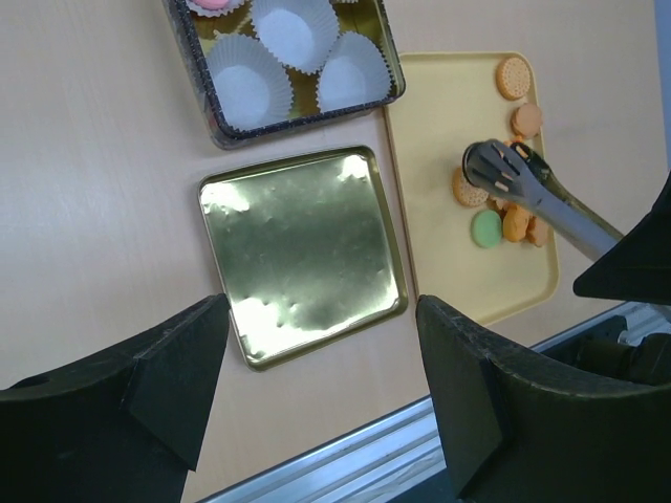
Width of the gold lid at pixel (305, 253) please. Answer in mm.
~177 millimeters.

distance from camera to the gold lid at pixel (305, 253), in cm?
~38 centimeters.

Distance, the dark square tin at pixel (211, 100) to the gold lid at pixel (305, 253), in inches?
~6 inches.

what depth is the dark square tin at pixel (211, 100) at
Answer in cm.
~30 centimeters.

